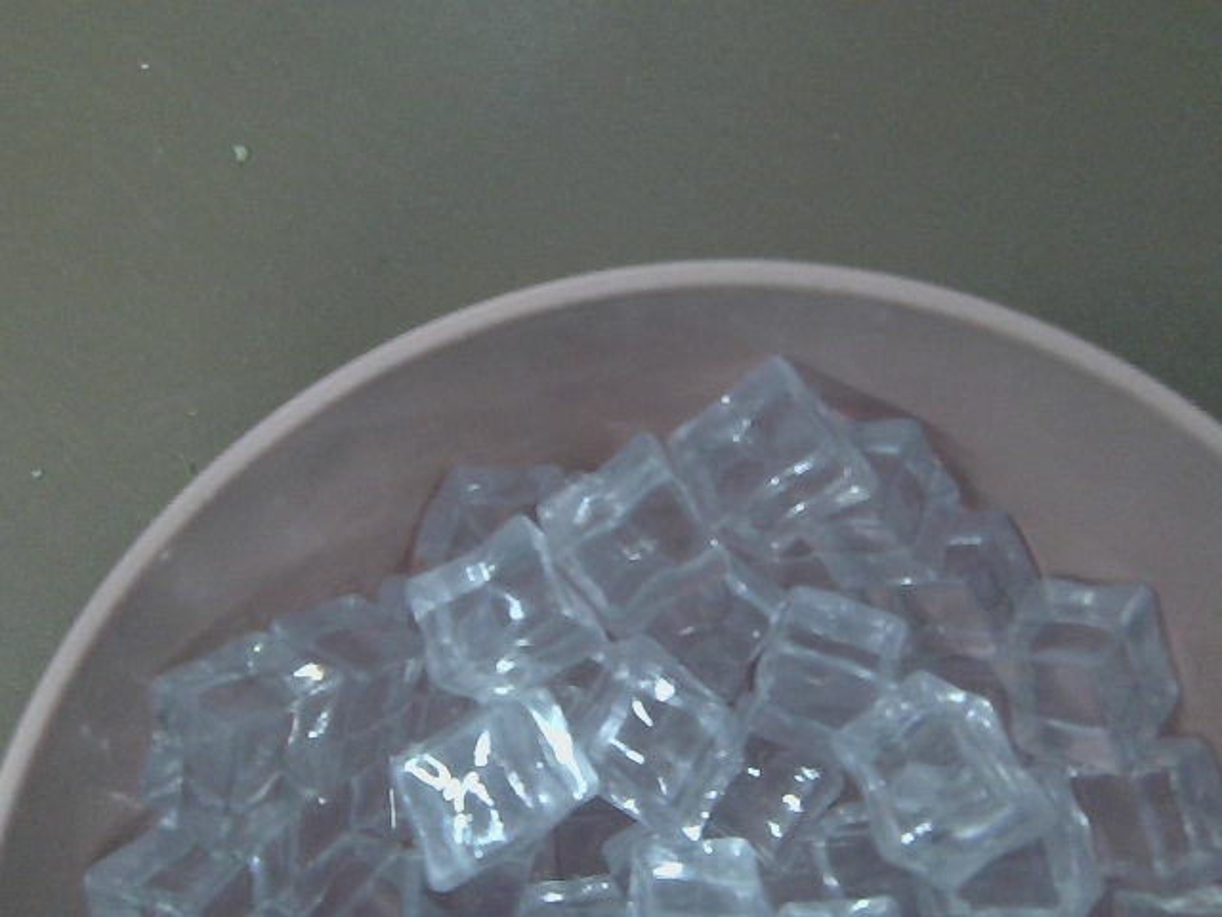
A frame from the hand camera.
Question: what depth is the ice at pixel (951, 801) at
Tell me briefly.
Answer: Approximately 0.150m.

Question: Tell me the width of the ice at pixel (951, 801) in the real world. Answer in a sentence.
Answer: It's about 0.027m across.

